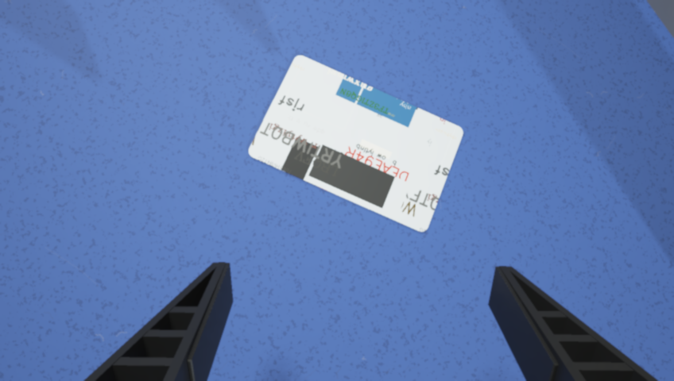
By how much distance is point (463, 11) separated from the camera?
22.2cm

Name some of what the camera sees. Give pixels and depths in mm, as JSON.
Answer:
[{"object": "card", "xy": [358, 143], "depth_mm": 200}]

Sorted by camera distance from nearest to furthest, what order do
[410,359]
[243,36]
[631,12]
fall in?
[410,359], [243,36], [631,12]

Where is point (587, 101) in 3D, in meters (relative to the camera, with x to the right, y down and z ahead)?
(0.125, -0.044, 0.220)

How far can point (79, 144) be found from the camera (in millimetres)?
186

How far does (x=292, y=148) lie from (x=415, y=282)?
3.13 inches

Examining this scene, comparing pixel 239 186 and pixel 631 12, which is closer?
pixel 239 186

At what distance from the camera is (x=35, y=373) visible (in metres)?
0.167

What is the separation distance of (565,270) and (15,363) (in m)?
0.229

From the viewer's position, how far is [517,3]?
0.227m

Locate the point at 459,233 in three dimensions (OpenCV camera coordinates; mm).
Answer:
(55, 19, 198)

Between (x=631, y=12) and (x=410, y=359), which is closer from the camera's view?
(x=410, y=359)

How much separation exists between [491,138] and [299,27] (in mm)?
105

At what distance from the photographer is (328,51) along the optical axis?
0.209 m

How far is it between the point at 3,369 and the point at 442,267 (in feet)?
0.578

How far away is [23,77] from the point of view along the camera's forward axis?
0.189 metres

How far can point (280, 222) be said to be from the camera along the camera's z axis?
0.621ft

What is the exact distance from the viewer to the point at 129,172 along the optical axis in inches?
7.32
